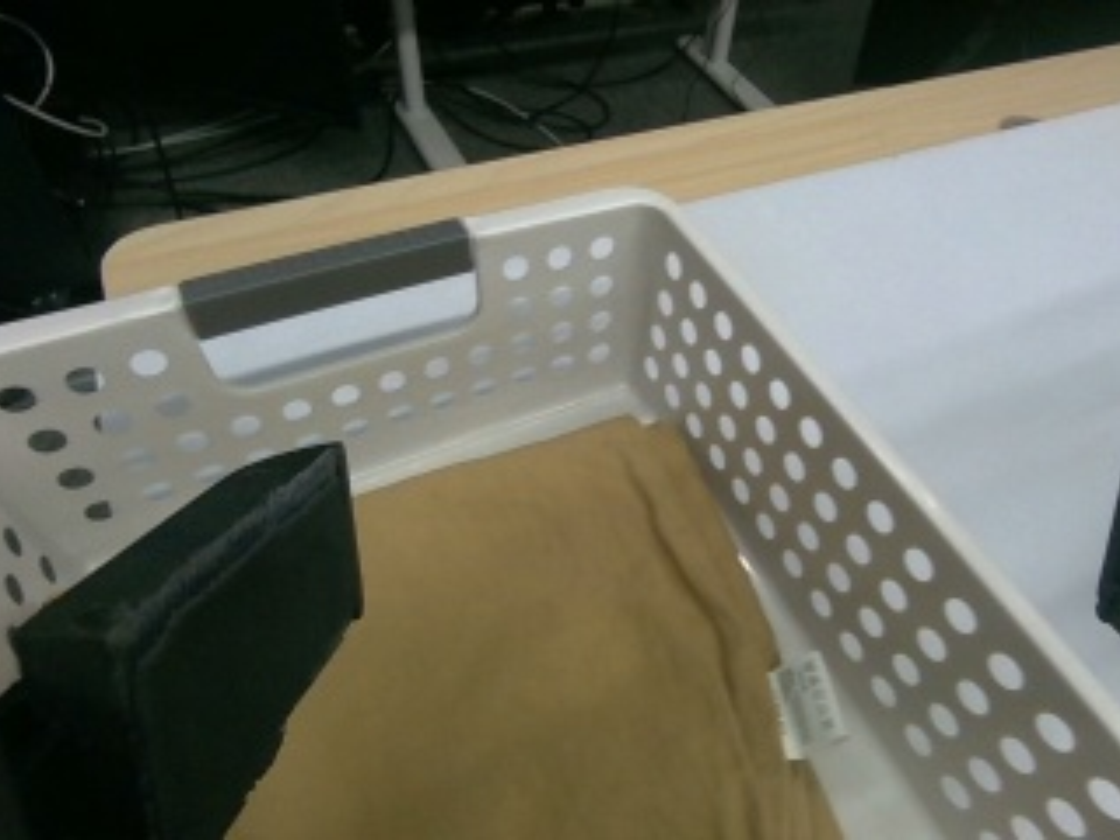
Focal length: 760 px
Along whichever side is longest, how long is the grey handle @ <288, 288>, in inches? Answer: 3.0 inches.
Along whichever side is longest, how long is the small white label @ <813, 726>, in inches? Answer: 0.9 inches.
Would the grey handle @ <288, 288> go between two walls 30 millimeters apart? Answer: Yes
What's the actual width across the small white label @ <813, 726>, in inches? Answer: 0.6 inches
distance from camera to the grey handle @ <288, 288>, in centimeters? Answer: Looks like 20.6 centimeters.
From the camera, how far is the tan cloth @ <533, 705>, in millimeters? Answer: Roughly 204 millimeters from the viewpoint.
